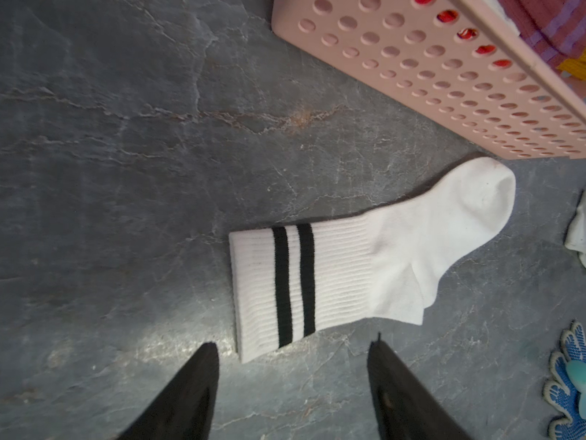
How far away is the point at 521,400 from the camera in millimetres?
321

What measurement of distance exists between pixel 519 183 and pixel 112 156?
379 mm

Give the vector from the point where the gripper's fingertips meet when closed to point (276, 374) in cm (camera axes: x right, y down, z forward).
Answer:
(-0.9, 4.6, 6.8)

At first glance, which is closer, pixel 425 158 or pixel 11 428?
pixel 11 428

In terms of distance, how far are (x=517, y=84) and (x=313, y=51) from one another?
0.115 meters

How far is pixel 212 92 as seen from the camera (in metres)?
0.132

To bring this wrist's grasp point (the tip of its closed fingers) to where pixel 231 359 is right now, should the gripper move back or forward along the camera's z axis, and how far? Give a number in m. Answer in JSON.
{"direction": "forward", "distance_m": 0.053}

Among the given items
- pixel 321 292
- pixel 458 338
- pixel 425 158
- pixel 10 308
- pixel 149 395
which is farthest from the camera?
pixel 458 338

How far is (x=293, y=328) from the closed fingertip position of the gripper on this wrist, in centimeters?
6.6

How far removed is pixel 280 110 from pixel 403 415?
0.144 m

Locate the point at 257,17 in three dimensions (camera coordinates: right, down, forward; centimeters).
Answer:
(-2.1, -10.9, 14.0)

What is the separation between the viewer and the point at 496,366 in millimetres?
287

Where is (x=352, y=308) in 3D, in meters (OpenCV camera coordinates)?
(0.043, 0.059, 0.179)

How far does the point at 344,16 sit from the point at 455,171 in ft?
0.539

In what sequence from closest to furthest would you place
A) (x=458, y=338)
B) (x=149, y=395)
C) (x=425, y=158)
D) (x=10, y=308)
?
1. (x=10, y=308)
2. (x=149, y=395)
3. (x=425, y=158)
4. (x=458, y=338)

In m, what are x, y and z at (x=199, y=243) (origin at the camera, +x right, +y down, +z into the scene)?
(-0.052, 0.012, 0.136)

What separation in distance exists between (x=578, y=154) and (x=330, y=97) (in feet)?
0.722

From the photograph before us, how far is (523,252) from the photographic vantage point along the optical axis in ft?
0.970

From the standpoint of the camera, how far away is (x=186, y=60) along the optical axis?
126mm

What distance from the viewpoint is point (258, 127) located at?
5.71 inches

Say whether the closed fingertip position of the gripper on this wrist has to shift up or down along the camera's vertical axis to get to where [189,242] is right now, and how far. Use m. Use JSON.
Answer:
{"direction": "up", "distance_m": 0.038}

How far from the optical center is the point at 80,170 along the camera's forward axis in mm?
110

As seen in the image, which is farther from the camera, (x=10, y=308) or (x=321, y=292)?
(x=321, y=292)

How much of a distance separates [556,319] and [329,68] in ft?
1.470

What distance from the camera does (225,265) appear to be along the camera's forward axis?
144mm

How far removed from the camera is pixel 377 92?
183 mm
